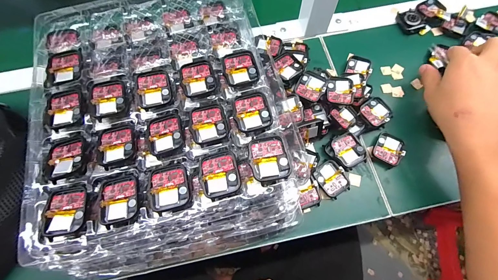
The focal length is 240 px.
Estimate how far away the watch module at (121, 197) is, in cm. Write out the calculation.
Edges: (119, 179), (119, 221)
Real size ≈ 4.0 cm
Size in pixels = 221 - 179 = 42 px
Distance from the camera = focal length * real size / size in pixels = 240 * 4.0 / 42 = 22.9 cm
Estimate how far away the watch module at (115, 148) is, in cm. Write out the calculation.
Edges: (117, 128), (117, 167)
Real size ≈ 4.0 cm
Size in pixels = 167 - 128 = 39 px
Distance from the camera = focal length * real size / size in pixels = 240 * 4.0 / 39 = 24.6 cm
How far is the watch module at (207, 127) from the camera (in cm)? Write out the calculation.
Edges: (192, 129), (226, 121)
Real size ≈ 3.7 cm
Size in pixels = sqrt((226 - 192)^2 + (129 - 121)^2) = 35 px
Distance from the camera = focal length * real size / size in pixels = 240 * 3.7 / 35 = 25.4 cm
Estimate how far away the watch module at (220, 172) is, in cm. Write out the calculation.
Edges: (214, 155), (225, 195)
Real size ≈ 4.0 cm
Size in pixels = sqrt((225 - 214)^2 + (195 - 155)^2) = 41 px
Distance from the camera = focal length * real size / size in pixels = 240 * 4.0 / 41 = 23.4 cm
